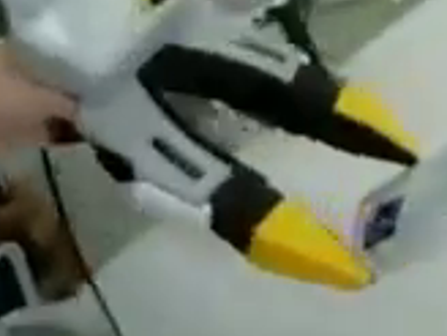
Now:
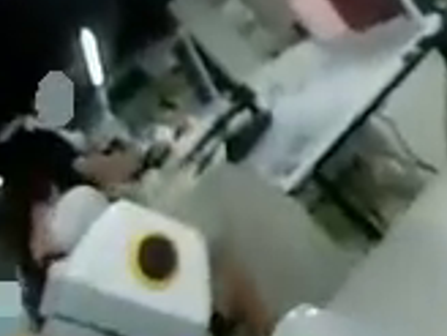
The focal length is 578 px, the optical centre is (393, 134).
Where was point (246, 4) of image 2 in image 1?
out of view
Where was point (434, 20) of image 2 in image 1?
out of view
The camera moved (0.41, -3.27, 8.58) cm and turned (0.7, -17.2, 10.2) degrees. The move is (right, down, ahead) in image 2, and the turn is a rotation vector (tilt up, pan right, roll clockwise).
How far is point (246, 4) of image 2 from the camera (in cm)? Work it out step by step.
Match in image 1: out of view, so can't triangulate
Estimated depth ≈ 535.8 cm
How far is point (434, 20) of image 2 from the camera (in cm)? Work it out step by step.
Match in image 1: out of view, so can't triangulate
Estimated depth ≈ 65.2 cm
